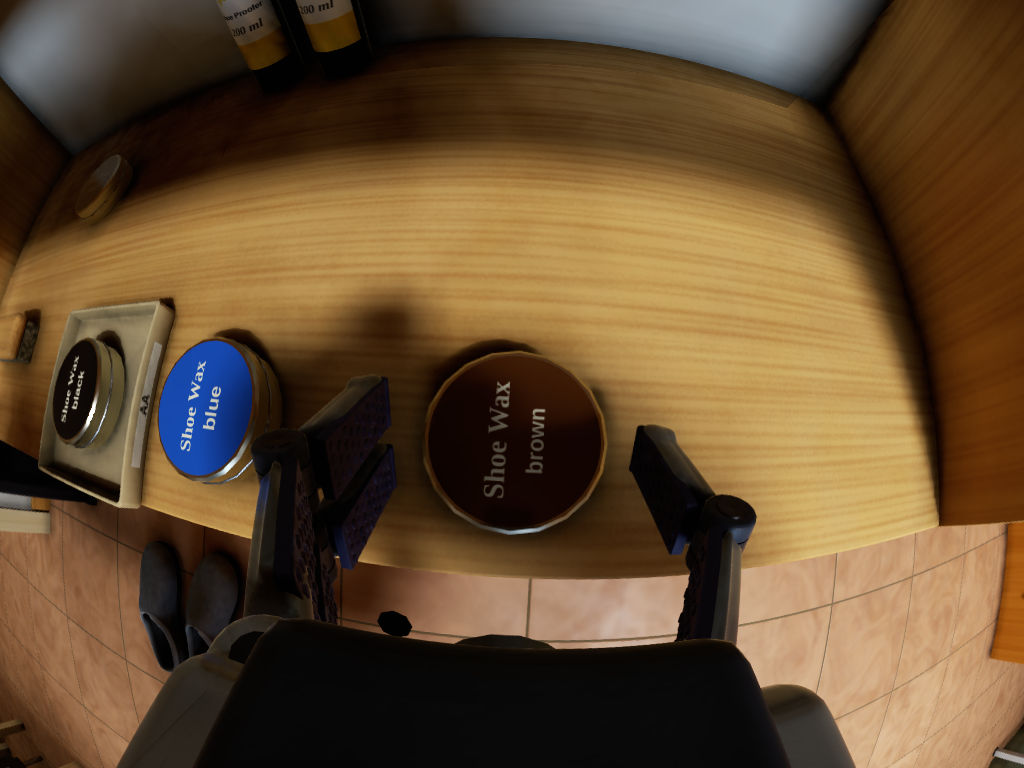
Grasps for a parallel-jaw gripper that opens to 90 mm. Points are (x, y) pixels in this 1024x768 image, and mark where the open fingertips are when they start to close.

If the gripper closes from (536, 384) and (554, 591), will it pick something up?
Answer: No

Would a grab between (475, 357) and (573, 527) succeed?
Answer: Yes

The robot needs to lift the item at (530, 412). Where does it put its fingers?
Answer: [[409, 435], [618, 452]]

